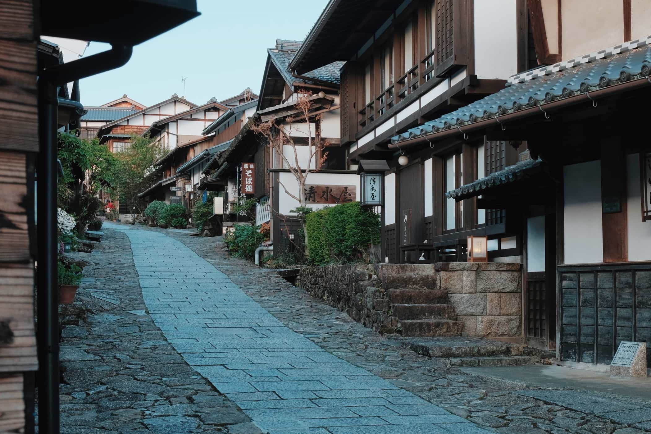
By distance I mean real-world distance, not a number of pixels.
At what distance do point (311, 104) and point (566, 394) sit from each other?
18.5 m

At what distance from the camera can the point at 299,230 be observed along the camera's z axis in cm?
2512

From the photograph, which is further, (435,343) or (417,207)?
(417,207)

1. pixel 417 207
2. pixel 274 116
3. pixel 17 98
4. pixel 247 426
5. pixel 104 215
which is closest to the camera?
pixel 17 98

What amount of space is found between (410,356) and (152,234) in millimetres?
31496

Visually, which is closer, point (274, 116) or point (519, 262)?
point (519, 262)

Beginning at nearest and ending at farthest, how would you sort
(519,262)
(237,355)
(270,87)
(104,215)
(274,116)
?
(237,355) → (519,262) → (274,116) → (270,87) → (104,215)

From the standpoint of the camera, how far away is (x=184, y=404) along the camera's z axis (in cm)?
736

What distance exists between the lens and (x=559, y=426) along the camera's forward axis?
649cm

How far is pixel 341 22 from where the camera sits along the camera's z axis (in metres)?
18.4

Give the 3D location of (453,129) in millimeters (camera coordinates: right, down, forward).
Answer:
(1645, -1120, 9273)

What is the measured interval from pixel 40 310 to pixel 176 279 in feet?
59.6

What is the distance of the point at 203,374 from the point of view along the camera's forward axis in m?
8.90

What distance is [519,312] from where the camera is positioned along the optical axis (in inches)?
487

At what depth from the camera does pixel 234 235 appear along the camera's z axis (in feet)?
96.3

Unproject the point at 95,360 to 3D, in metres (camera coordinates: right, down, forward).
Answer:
(-3.06, 1.90, 9.63)

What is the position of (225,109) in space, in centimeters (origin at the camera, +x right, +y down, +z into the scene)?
(-844, -908, 6128)

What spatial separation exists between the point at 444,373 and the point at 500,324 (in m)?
3.30

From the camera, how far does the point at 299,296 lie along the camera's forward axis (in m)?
17.7

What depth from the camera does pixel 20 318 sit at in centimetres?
197

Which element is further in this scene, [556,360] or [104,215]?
[104,215]

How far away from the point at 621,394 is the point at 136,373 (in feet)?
18.5

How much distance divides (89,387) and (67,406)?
0.82 meters
